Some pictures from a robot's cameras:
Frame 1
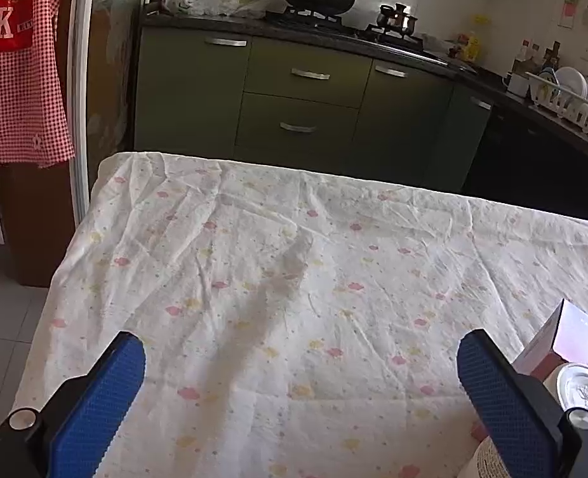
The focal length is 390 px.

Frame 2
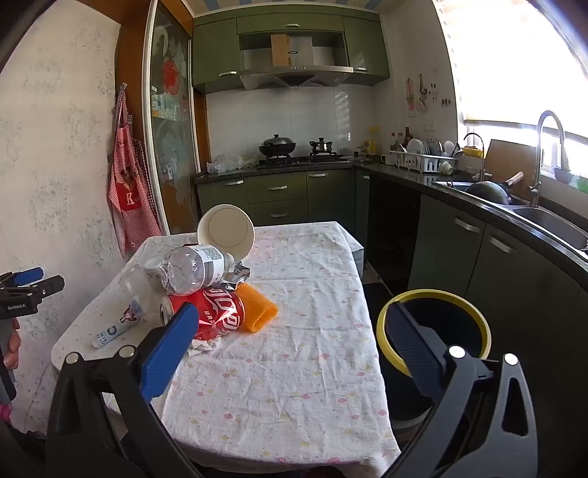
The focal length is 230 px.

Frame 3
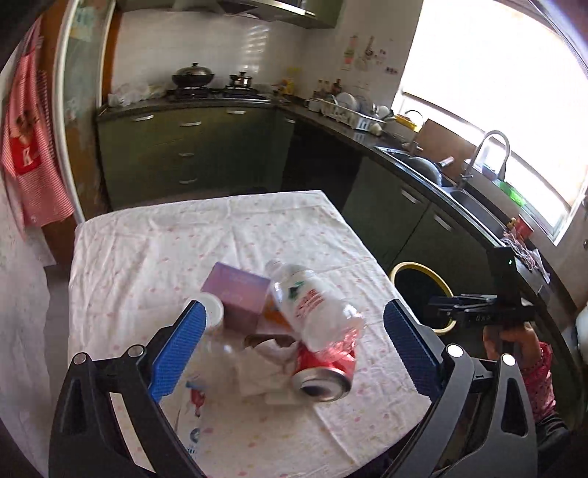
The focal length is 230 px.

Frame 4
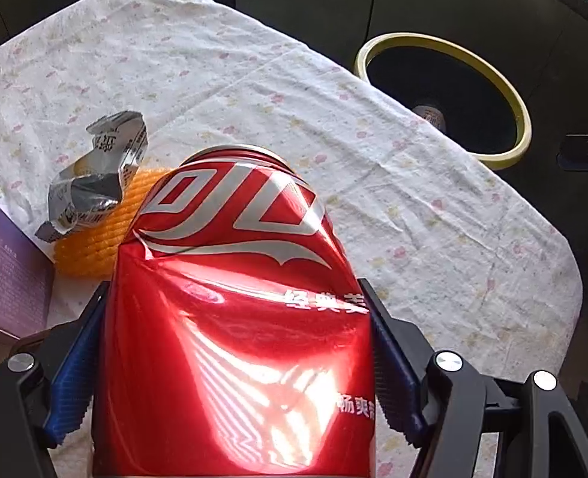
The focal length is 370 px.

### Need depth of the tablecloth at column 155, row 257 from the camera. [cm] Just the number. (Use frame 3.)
35.8

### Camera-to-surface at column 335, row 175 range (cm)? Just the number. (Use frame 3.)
120.1

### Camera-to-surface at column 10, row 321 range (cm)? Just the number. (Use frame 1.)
93.5

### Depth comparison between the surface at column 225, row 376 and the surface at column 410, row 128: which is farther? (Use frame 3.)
surface at column 410, row 128

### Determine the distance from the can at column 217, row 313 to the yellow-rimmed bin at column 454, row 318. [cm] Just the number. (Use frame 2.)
46.7

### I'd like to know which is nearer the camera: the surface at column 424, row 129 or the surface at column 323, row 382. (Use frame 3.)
surface at column 323, row 382

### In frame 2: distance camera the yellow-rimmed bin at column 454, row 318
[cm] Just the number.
37.5

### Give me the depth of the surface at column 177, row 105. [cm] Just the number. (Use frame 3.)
110.7

